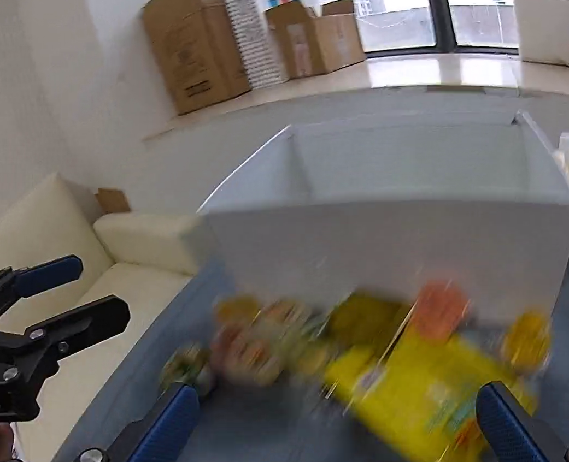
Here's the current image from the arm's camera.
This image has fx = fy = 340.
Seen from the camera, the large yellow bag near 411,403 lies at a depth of seventeen centimetres.
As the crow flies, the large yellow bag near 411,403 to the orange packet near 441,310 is seven centimetres.
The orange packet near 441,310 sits twenty-one centimetres from the camera.
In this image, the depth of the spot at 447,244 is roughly twenty centimetres.
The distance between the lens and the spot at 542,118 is thirty-five centimetres.
